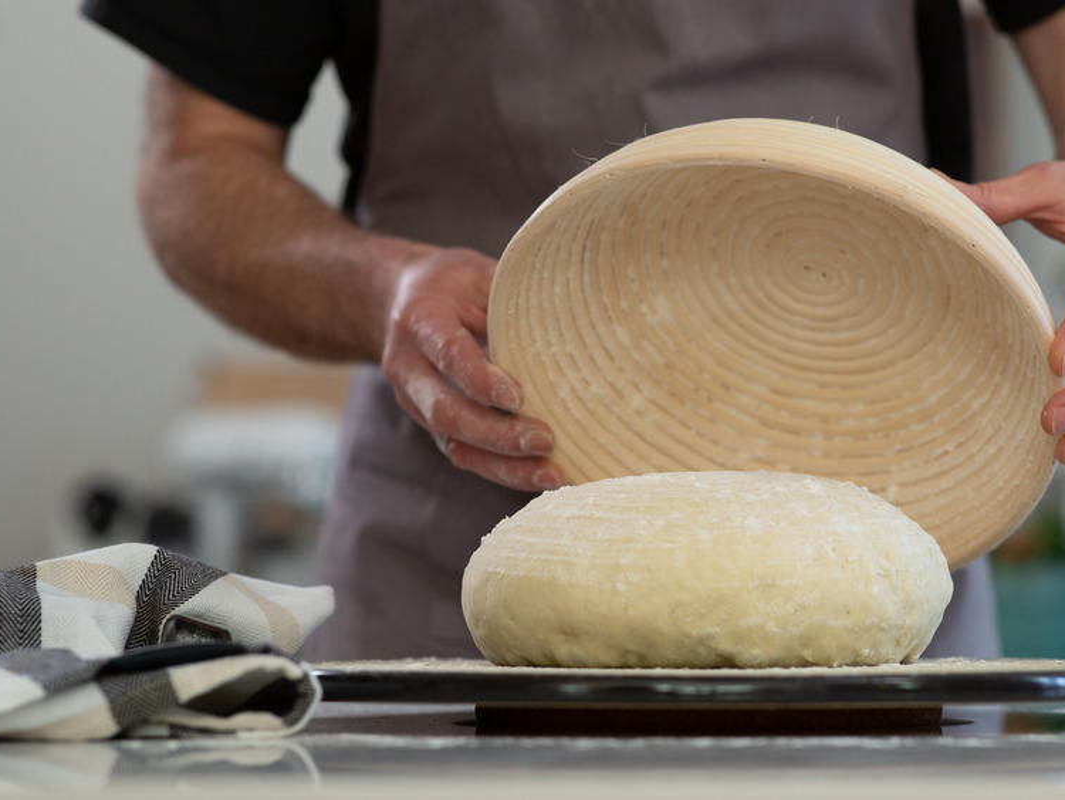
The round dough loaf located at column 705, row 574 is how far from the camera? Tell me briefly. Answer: It's 84.3 cm away.
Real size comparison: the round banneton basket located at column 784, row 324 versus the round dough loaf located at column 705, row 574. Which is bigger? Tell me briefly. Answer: Looks like the round banneton basket.
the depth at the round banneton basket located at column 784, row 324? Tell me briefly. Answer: Maybe 107.1 cm.
